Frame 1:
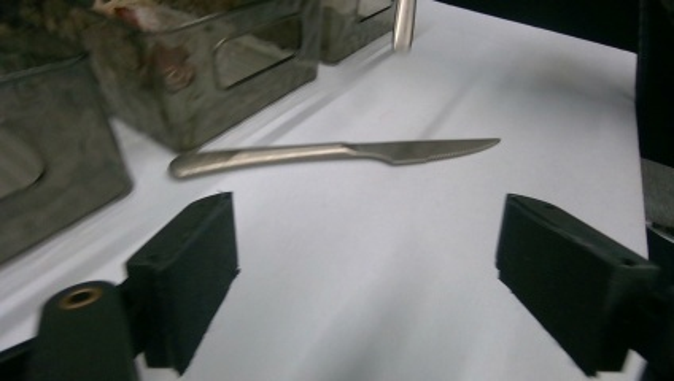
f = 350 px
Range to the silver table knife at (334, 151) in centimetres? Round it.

Approximately 23 centimeters.

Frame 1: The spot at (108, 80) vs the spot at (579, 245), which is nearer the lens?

The spot at (579, 245).

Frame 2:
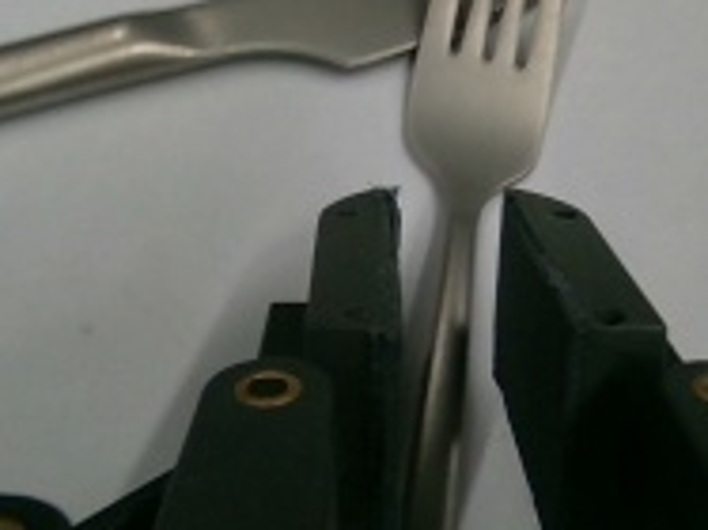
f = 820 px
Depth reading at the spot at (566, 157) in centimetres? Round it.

Approximately 14 centimeters.

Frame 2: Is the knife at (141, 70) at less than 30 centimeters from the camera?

Yes.

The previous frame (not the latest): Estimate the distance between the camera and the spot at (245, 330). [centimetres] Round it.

Approximately 14 centimeters.

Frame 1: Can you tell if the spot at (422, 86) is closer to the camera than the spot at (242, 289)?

No.

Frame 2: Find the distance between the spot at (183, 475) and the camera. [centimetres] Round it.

Approximately 6 centimeters.

